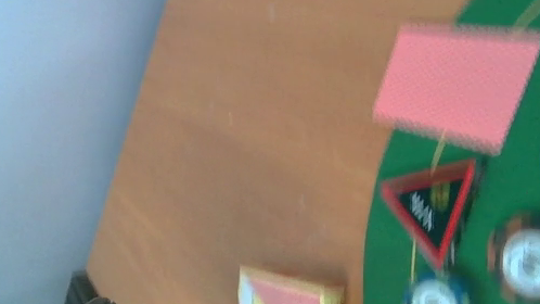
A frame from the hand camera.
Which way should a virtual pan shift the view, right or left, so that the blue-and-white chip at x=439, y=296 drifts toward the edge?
Left.
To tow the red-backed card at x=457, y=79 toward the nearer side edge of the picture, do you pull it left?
No.
